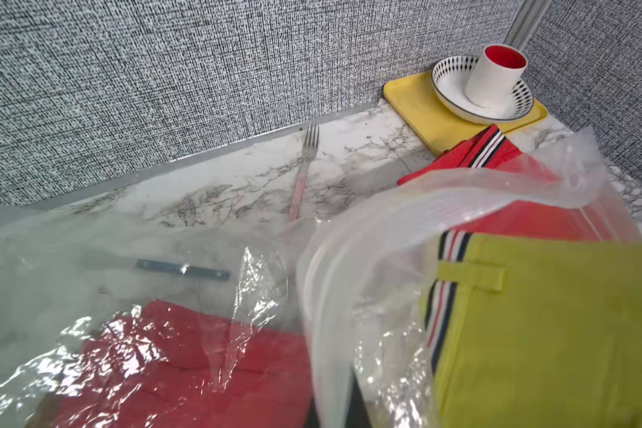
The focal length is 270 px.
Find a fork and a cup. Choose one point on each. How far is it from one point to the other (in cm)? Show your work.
Fork: pixel (313, 129), depth ≈ 48.1 cm
Cup: pixel (500, 73), depth ≈ 48.5 cm
Gap across the image ≈ 35.2 cm
Depth gap = 48.5 − 48.1 = 0.4 cm
Straight-line distance = √(gap across the image² + depth gap²) = √(35.2² + 0.4²) = 35.2 cm
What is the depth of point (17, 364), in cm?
27.3
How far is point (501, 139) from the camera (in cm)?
37.8
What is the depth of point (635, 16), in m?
0.473
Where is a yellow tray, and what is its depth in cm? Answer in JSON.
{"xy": [441, 129], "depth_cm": 50.4}
